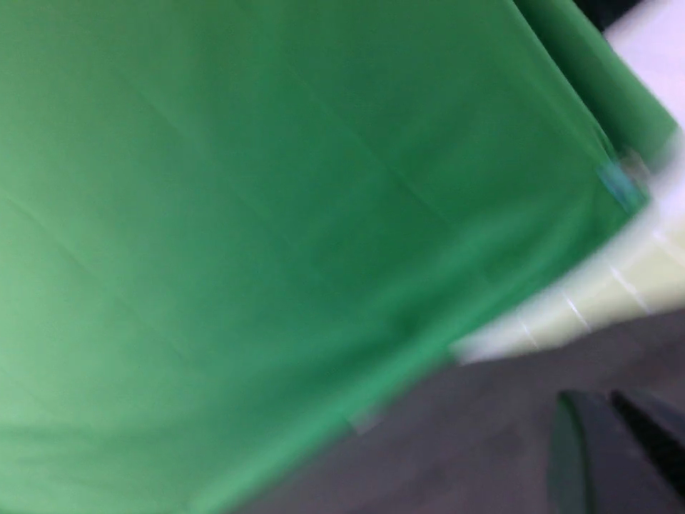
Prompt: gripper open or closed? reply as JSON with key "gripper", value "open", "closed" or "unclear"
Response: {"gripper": "unclear"}

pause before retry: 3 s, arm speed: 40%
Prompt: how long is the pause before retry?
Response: 3 s

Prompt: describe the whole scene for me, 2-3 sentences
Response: A large piece of green fabric with faint creases fills most of the view, with a folded edge and a small bluish patch near the right side. Past its edge there's a white and cream surface with pale lines, and a dark grey-brown area below. A blurry dark object with a green edge pokes in at the bottom right.

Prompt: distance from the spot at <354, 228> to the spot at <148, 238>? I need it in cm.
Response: 18.3 centimeters

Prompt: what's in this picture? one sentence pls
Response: A blurry close-up of a big green cloth lying over a pale surface, with a dark area below it.

